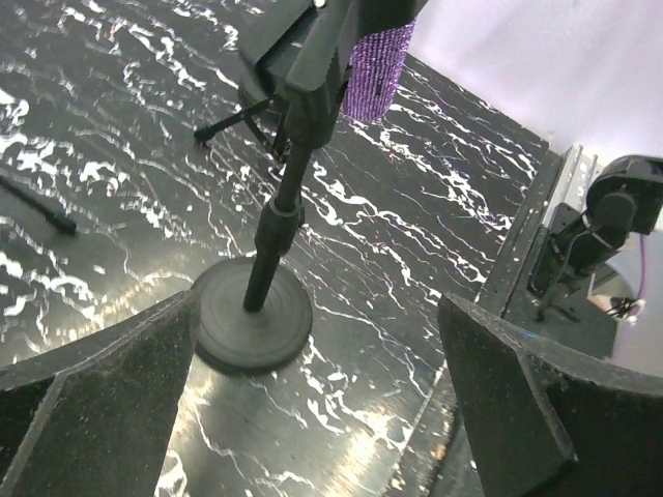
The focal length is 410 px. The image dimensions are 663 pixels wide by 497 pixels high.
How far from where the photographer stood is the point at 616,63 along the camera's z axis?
0.608m

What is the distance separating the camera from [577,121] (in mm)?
682

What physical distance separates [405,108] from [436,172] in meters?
0.135

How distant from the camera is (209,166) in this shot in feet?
1.453

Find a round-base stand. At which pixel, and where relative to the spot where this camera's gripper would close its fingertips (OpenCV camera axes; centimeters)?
(255, 321), offset (-5.5, 3.9, 18.5)

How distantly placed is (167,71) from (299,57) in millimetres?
458

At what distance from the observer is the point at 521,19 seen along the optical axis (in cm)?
63.4

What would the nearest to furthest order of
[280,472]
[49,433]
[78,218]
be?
[49,433] → [280,472] → [78,218]

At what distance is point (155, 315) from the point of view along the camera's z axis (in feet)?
0.377

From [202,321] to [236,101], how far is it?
315 millimetres

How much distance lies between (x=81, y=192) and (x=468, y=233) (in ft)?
1.403

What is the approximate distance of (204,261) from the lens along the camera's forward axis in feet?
1.231

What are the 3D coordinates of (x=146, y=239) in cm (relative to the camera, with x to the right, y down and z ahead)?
(-16.2, -1.1, 37.0)

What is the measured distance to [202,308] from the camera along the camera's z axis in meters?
0.329

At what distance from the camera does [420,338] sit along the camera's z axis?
0.395 meters

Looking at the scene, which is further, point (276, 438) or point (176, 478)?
point (276, 438)

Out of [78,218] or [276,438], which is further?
[78,218]

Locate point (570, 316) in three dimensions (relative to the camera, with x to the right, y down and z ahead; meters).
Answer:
(0.285, 0.075, 0.465)
